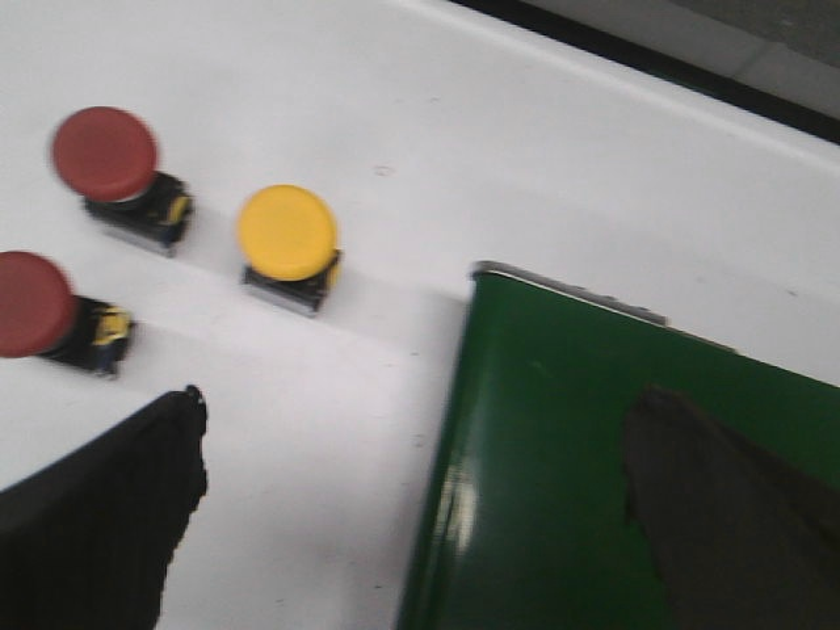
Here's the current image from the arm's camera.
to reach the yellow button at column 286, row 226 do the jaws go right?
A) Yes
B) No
B)
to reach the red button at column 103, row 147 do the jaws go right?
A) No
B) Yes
A)
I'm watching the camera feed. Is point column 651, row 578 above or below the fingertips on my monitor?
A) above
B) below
B)
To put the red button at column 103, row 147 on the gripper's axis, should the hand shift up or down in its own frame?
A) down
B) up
B)
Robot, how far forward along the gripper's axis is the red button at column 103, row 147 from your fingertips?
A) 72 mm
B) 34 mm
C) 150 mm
C)
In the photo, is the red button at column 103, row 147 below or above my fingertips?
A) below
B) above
B)
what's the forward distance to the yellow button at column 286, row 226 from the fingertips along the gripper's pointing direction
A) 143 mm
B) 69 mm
A)
